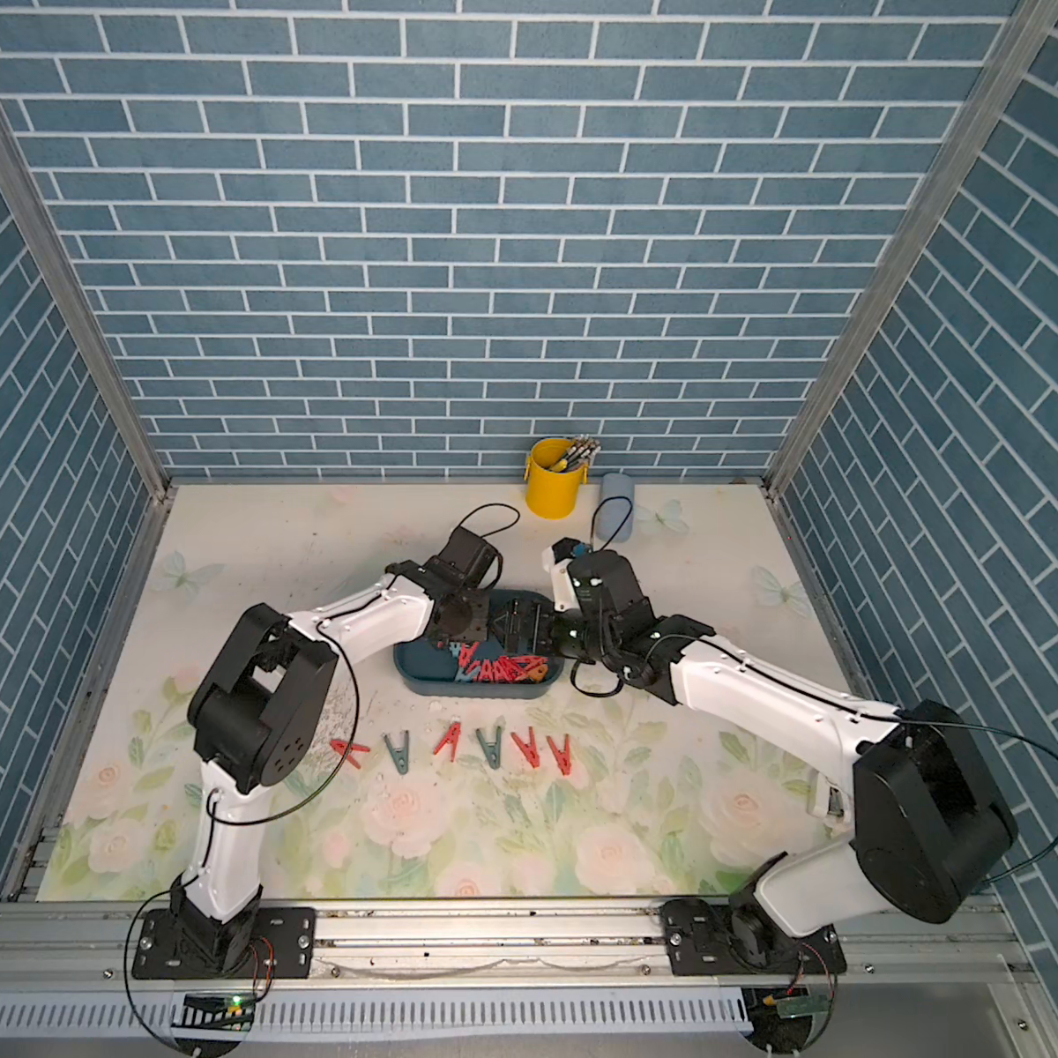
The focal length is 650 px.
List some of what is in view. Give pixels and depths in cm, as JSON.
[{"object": "yellow pen cup", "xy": [553, 491], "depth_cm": 114.8}, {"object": "pens in yellow cup", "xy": [578, 456], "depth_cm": 105.4}]
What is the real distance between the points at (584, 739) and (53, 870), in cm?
70.6
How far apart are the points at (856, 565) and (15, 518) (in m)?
1.25
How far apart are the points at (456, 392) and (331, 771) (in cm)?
63.8
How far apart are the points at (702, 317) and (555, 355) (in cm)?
22.9
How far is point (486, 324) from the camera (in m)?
1.01
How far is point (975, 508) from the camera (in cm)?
81.1
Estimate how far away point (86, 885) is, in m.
0.80
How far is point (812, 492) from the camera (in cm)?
117.4
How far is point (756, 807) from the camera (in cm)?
85.8
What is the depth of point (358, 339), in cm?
103.5
